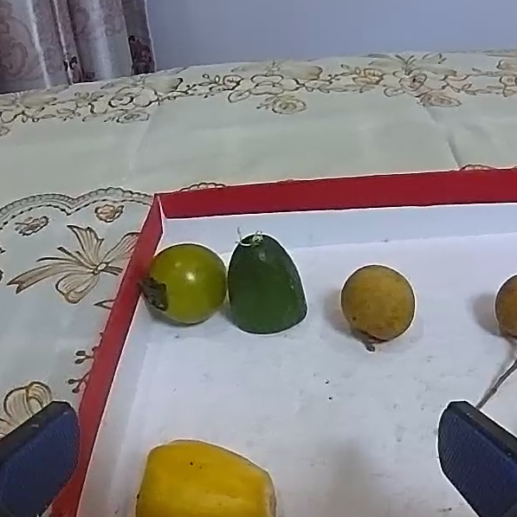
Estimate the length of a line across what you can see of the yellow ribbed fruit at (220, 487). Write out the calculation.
True size: about 4.0 cm
Endpoints: (141, 483), (274, 490)
Size in the image = sqrt((274 - 141)^2 + (490 - 483)^2) = 133 px
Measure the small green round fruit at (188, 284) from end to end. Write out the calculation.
True size: about 3.4 cm
Endpoints: (151, 263), (222, 303)
Size in the image = sqrt((222 - 151)^2 + (303 - 263)^2) = 81 px
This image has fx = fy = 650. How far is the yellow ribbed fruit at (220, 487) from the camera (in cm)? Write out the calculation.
Distance from the camera = focal length * true size / size in the image = 650 * 4.0 / 133 = 19.5 cm
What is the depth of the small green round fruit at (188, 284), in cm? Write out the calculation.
Distance from the camera = focal length * true size / size in the image = 650 * 3.4 / 81 = 27.3 cm
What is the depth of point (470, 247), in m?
0.307
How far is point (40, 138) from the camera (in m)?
0.482
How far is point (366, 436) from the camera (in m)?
0.220
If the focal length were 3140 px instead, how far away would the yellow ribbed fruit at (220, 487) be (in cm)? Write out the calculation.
Distance from the camera = focal length * true size / size in the image = 3140 * 4.0 / 133 = 94.4 cm
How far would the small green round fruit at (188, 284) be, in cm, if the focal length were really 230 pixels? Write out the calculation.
Distance from the camera = focal length * true size / size in the image = 230 * 3.4 / 81 = 9.7 cm
